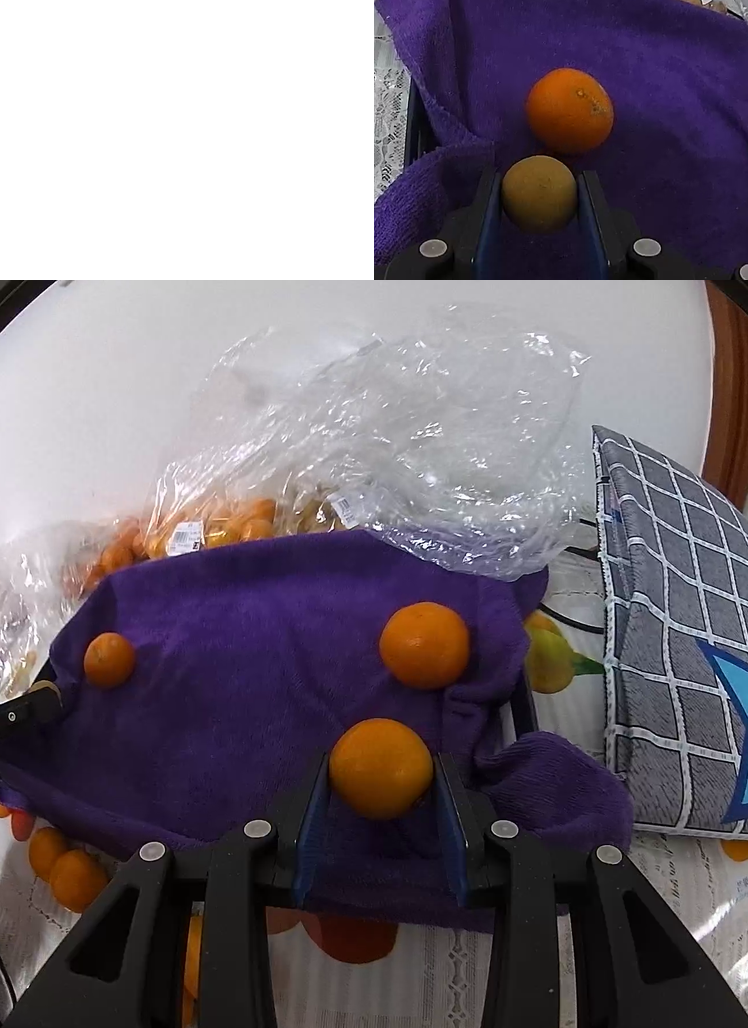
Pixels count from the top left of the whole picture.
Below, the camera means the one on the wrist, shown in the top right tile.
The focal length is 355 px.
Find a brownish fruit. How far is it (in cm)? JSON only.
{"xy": [538, 192], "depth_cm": 10.4}
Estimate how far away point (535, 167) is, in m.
0.11
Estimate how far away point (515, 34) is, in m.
0.21
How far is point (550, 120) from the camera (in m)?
0.15
